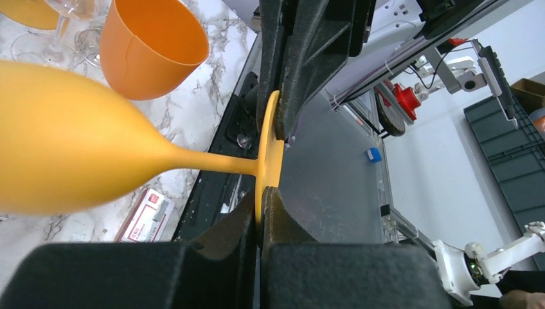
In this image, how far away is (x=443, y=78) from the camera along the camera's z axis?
73.3cm

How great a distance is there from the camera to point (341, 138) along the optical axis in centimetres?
77.4

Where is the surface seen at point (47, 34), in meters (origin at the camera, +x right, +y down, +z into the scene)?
(-0.273, -0.148, 0.331)

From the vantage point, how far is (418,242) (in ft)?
2.708

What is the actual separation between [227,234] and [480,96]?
2977 mm

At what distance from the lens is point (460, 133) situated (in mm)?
2349

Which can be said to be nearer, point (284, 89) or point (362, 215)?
point (284, 89)

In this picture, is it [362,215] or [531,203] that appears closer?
[362,215]

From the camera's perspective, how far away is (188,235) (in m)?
0.352

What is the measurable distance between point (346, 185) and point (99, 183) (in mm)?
617

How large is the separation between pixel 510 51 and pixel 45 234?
3.316 metres

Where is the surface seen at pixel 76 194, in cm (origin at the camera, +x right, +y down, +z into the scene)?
(-9.0, 1.7, 12.4)

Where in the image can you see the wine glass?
(71, 148)

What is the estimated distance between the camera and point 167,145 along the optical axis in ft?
0.444

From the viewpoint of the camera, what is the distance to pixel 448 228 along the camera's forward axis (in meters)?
2.020

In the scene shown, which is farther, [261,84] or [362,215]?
[362,215]

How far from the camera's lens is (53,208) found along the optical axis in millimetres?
127

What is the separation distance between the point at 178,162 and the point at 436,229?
7.790 ft
